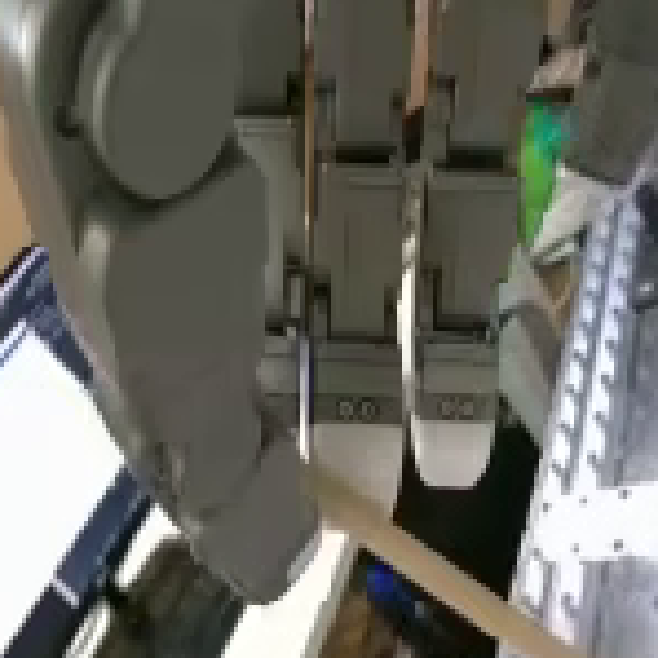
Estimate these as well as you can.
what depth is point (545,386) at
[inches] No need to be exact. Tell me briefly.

From the lens, point (545,386) is about 46 inches away.

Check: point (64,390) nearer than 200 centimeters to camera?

Yes.

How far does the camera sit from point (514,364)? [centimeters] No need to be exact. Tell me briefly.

Looking through the camera, point (514,364) is about 119 centimeters away.

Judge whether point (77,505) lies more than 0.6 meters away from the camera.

Yes.

